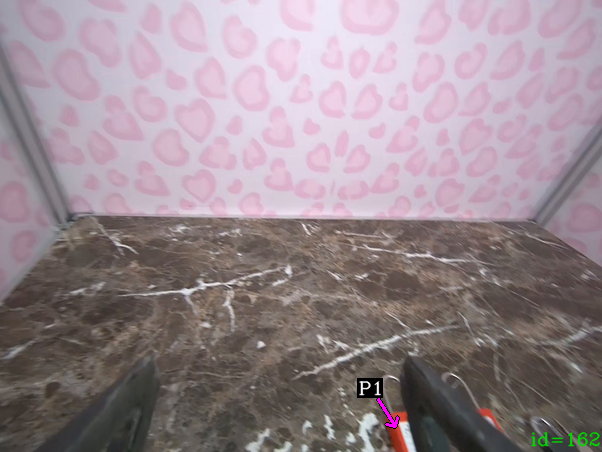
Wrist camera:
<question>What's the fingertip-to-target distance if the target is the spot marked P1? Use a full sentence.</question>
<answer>From the end effector fingertips to the spot marked P1 it is 25.8cm.</answer>
